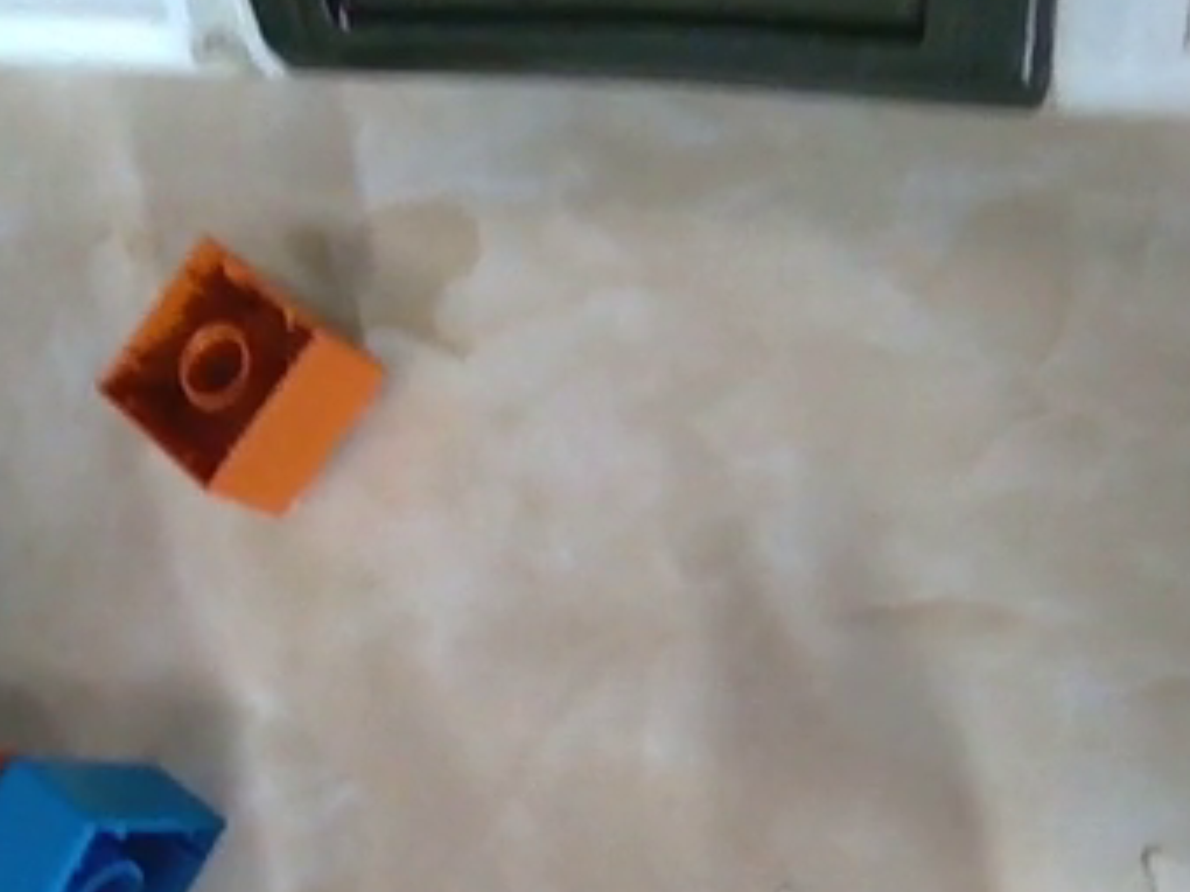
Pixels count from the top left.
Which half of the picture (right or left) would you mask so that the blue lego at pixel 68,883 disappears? Left
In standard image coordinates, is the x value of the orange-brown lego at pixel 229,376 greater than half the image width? No
